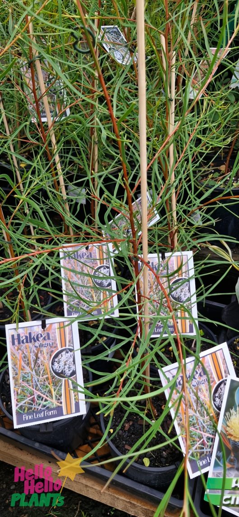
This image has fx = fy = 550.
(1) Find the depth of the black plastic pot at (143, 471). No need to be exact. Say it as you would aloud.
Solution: twenty-eight inches
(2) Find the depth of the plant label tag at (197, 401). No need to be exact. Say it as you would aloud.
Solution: twenty-seven inches
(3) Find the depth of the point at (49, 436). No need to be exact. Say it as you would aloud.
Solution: thirty inches
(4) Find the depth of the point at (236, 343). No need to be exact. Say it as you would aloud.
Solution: thirty-four inches
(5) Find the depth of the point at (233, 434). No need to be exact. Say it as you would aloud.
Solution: twenty-seven inches
